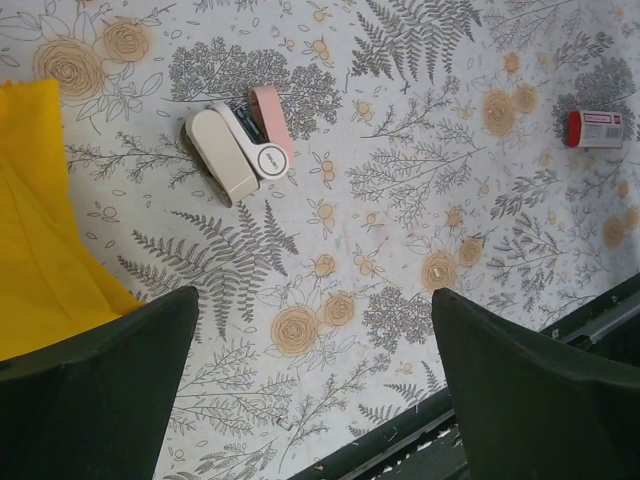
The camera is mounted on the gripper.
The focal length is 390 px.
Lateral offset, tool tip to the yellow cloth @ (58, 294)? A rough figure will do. 0.12 metres to the left.
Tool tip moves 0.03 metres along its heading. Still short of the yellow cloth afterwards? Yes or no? No.
